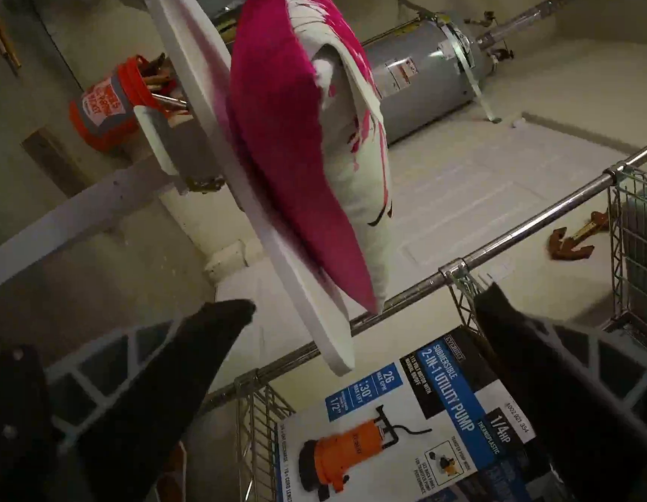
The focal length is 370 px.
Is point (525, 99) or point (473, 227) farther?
point (525, 99)

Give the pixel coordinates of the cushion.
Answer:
(292, 136)

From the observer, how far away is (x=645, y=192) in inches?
21.36

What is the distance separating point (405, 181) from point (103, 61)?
1643mm

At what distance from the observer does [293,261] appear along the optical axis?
378mm

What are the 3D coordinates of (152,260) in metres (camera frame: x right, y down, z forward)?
(-0.728, 0.045, 1.569)

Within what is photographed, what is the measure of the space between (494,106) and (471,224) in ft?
3.714

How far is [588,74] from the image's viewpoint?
185.4 centimetres

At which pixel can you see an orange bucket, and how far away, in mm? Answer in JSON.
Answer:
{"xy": [111, 105], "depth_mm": 1410}

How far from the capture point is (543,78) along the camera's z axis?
2083 millimetres

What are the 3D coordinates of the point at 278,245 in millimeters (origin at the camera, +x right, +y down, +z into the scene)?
(-46, -5, 370)

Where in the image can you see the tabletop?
(179, 1)

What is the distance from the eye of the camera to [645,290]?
25.27 inches

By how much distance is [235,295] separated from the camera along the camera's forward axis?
1.886 metres

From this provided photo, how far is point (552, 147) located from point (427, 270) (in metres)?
0.929

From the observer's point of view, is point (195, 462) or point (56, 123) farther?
point (56, 123)

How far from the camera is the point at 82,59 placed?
5.109 feet

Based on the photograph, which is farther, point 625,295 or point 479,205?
point 479,205

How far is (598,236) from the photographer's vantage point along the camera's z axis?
1.041 m

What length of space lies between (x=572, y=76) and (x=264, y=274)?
7.285 ft
